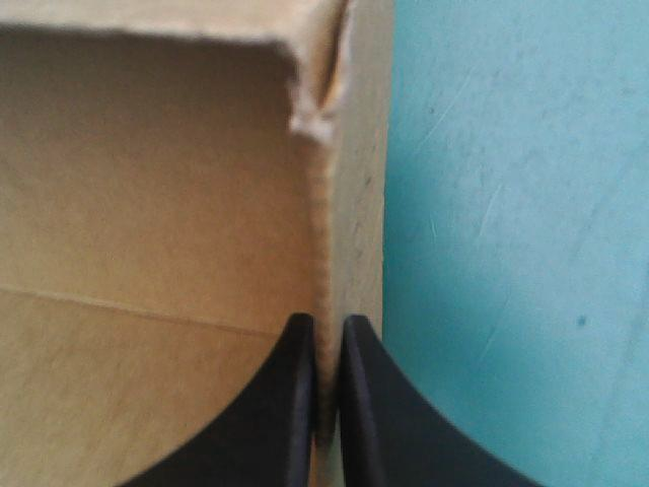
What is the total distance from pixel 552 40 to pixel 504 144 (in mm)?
51

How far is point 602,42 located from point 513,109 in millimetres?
46

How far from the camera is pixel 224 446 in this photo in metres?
0.068

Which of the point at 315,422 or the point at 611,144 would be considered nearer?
the point at 315,422

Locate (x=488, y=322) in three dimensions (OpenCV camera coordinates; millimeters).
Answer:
(73, 46, 224)

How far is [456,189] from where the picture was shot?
233mm

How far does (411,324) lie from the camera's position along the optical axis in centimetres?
23.2

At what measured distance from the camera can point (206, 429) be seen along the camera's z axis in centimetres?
7.3

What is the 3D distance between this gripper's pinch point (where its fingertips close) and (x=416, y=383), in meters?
0.122

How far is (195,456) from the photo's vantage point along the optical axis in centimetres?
6.5

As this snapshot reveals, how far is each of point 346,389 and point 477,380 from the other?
0.147 meters

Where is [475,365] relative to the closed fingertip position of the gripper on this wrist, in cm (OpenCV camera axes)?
(6.6, 3.3, 10.1)

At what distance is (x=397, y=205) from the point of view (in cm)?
24.0

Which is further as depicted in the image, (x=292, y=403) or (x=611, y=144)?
(x=611, y=144)

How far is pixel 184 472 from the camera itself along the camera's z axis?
61mm

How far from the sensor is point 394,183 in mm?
241

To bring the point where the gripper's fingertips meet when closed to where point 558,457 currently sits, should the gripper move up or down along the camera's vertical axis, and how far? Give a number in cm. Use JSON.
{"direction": "down", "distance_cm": 6.7}

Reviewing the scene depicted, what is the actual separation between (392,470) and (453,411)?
0.178 m

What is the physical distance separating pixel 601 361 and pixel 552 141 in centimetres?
9.6

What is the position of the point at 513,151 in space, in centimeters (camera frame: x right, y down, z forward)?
(8.6, -3.1, 22.8)

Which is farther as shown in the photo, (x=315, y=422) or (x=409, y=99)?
(x=409, y=99)

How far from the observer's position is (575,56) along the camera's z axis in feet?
0.737

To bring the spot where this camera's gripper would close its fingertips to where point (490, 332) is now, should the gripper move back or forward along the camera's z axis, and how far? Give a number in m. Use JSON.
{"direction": "forward", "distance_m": 0.101}

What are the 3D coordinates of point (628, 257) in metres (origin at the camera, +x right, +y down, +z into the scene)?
(0.128, 0.016, 0.212)

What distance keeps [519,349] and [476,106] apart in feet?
0.365
